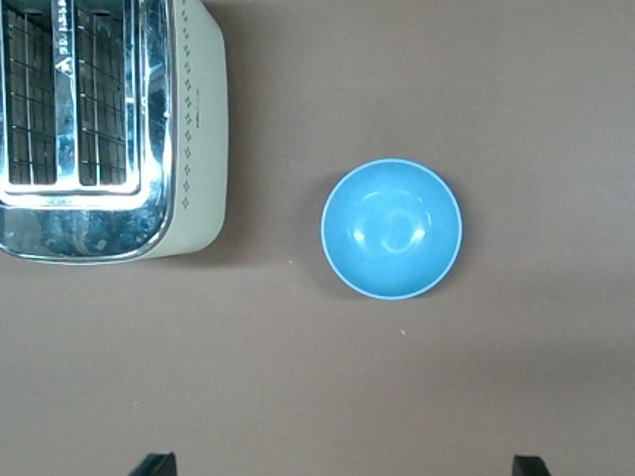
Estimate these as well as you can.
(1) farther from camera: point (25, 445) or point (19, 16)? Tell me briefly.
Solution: That's point (25, 445).
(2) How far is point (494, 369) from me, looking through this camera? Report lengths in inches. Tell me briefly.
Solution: 22.8 inches from the camera.
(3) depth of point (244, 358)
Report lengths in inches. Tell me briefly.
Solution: The depth is 23.9 inches.
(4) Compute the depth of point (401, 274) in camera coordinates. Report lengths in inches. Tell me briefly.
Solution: Close to 22.4 inches.
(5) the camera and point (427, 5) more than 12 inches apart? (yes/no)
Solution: yes
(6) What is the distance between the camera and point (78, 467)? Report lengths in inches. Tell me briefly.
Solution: Approximately 24.6 inches.
